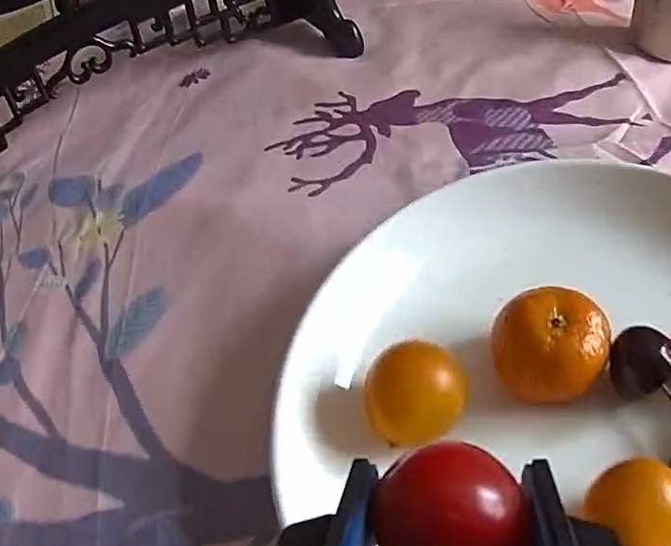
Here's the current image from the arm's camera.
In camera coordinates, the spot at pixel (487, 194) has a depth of 258 millimeters.
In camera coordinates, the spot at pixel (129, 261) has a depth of 309 millimeters.
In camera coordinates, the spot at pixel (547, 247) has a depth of 255 millimeters.
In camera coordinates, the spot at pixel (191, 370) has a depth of 255 millimeters.
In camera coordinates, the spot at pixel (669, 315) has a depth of 227 millimeters.
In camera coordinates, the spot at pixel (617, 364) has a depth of 196 millimeters.
